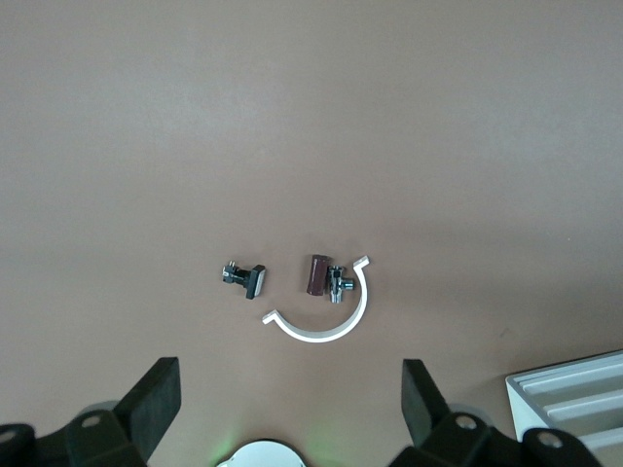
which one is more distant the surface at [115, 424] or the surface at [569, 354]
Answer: the surface at [569, 354]
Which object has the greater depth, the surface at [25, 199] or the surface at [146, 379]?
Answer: the surface at [25, 199]
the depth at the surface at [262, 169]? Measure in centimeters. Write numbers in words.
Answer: fifty-eight centimetres
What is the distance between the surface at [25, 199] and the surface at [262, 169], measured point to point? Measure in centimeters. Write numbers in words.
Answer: thirty-eight centimetres
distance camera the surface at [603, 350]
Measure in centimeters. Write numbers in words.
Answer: sixty-four centimetres
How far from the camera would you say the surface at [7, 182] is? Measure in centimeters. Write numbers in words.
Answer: fifty-nine centimetres
